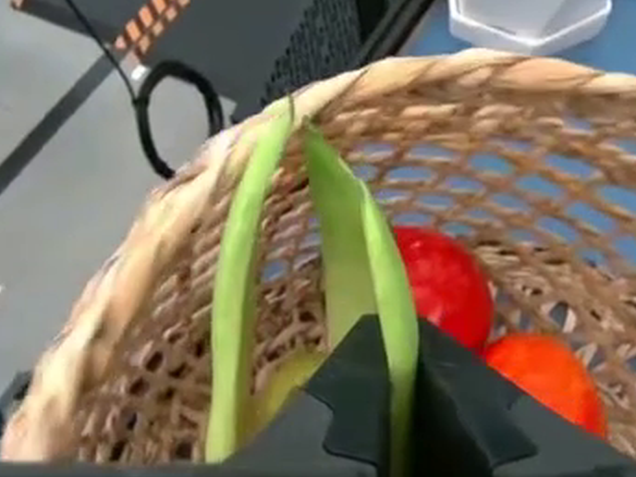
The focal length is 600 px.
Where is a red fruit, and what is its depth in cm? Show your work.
Location: (533, 359)
Endpoints: (505, 338), (604, 412)
Apparent size = √((604 − 505)² + (412 − 338)²) = 124 px
Actual size ≈ 5.3 cm
Distance from the camera = focal length × actual size / apparent size = 600 × 5.3 / 124 = 25.6 cm
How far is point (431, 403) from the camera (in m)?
0.082
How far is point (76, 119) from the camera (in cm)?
163.9
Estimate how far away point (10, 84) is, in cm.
172.3
